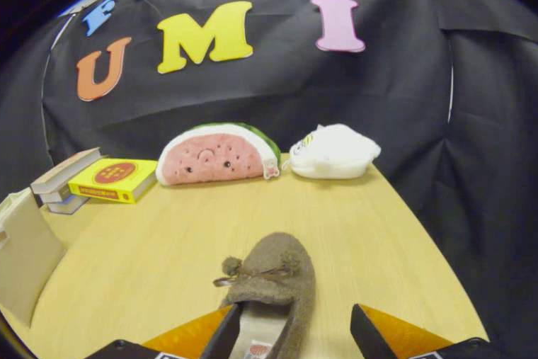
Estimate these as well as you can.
Operator: Compute the real length of the white plush toy. (in inches) Roughly is fine. Say it as you would aloud.
Robot: Eight inches
Operator: What's the camera's distance to the white plush toy? (in inches) Roughly is fine. Say it as you would aloud.
Robot: Eighteen inches
